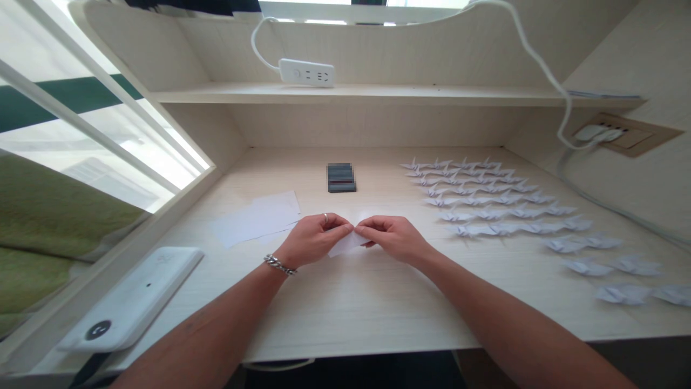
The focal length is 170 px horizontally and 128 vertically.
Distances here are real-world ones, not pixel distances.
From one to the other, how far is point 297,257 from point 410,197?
30.3cm

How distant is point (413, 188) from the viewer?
442mm

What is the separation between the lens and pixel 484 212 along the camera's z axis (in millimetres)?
369

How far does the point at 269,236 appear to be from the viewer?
1.077ft

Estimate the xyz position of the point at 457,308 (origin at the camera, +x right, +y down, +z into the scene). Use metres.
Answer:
(0.131, 0.187, 0.213)

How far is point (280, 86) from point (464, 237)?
0.580 meters

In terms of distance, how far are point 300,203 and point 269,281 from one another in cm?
22.7

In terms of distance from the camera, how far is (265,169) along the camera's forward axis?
0.535 m

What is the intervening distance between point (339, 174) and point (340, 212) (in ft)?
0.559

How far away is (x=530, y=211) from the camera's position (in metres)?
0.378

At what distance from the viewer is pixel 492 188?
43.5cm

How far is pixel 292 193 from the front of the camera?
42.4 cm

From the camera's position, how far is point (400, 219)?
0.836ft

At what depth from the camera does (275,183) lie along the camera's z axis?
0.458 m

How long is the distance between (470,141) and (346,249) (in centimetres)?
71.3

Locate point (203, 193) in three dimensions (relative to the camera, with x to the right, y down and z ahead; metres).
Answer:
(-0.355, -0.005, 0.405)

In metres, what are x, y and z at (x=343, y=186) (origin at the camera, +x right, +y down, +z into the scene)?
(-0.023, -0.032, 0.447)

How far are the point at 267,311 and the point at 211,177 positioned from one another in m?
0.432
